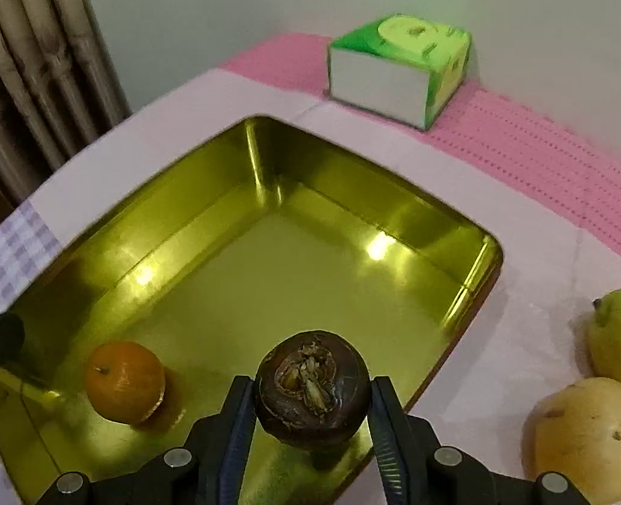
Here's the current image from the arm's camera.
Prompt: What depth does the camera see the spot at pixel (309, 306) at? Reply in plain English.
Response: In camera coordinates, the spot at pixel (309, 306) has a depth of 0.197 m.

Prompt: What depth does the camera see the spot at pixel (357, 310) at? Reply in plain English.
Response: In camera coordinates, the spot at pixel (357, 310) has a depth of 0.195 m.

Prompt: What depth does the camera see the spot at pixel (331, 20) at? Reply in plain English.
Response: In camera coordinates, the spot at pixel (331, 20) has a depth of 0.406 m.

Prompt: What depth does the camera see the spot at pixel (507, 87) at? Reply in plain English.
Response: In camera coordinates, the spot at pixel (507, 87) has a depth of 0.327 m.

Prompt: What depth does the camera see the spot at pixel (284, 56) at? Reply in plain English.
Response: In camera coordinates, the spot at pixel (284, 56) has a depth of 0.395 m.

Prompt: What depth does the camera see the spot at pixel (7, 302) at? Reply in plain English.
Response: In camera coordinates, the spot at pixel (7, 302) has a depth of 0.206 m.

